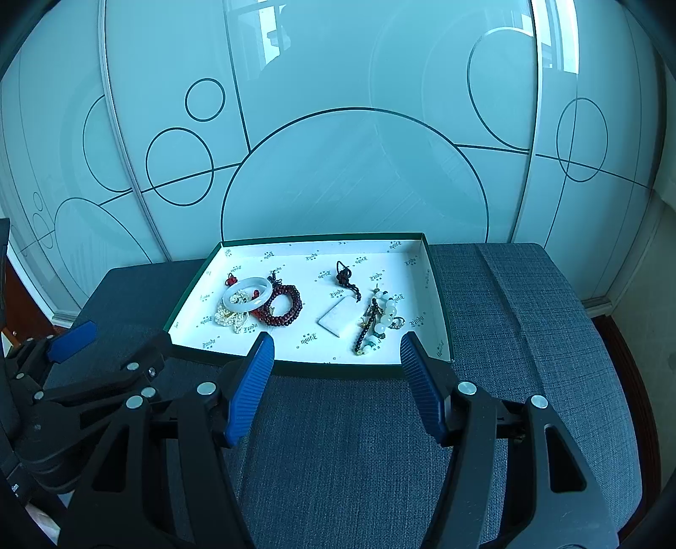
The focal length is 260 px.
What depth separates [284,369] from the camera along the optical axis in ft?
0.796

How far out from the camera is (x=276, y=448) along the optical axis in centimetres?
19.5

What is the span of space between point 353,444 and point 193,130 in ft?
1.536

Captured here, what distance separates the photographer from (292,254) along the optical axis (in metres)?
0.409

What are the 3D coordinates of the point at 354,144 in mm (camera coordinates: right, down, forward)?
(24, -187, 344)

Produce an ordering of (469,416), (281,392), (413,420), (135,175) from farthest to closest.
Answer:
(135,175)
(281,392)
(413,420)
(469,416)

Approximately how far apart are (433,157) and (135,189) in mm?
543

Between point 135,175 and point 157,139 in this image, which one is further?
point 135,175

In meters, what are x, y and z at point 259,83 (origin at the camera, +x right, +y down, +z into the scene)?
(-0.111, -0.268, 0.283)

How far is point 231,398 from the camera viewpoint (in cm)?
6.7

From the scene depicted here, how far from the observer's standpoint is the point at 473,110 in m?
0.291

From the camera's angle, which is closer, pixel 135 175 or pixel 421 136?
pixel 421 136

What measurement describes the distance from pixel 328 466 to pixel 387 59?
0.468 meters

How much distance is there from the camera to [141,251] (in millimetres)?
482

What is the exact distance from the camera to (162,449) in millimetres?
53

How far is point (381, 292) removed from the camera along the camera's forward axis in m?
0.328

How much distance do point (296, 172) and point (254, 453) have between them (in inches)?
14.61

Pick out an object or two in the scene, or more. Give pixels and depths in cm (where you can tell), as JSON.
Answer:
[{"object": "dark red bead bracelet", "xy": [284, 305]}, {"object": "white flat pendant", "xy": [337, 316], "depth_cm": 30.8}, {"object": "white bangle", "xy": [247, 292]}, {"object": "pale bead strand", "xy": [390, 310]}]
